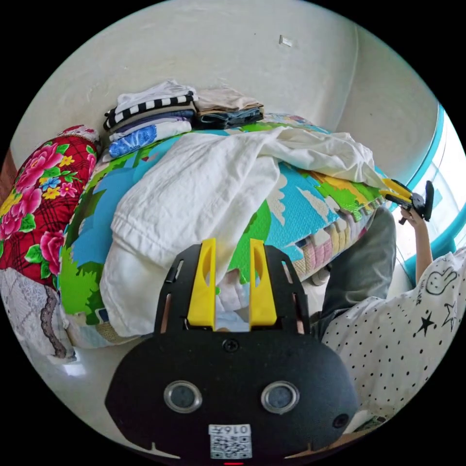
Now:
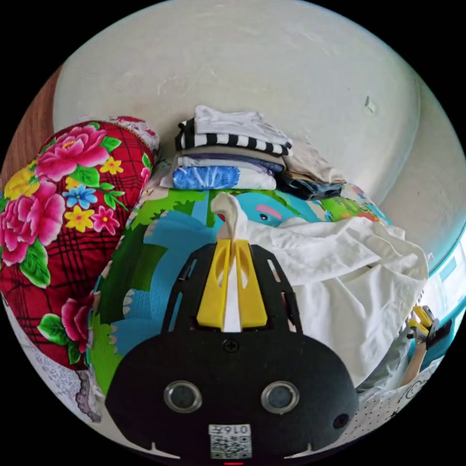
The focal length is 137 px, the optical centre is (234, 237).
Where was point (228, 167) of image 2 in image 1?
[147, 126]
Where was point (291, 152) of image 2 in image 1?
[195, 97]
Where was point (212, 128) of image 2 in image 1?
[127, 106]
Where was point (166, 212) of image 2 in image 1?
[107, 173]
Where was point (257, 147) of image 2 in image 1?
[163, 104]
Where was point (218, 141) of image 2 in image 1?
[131, 112]
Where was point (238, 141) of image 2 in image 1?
[146, 106]
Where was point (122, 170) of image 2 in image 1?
[73, 160]
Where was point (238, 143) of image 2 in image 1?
[147, 108]
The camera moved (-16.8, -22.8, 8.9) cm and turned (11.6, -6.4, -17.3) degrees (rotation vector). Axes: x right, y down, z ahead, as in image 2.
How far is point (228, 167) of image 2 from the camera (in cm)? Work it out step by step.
Same point in image 1: (147, 126)
Lens distortion: too large to triangulate
Estimated depth ~ 47.2 cm
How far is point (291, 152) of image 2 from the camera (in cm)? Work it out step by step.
Same point in image 1: (195, 97)
Lens distortion: too large to triangulate
Estimated depth ~ 46.9 cm
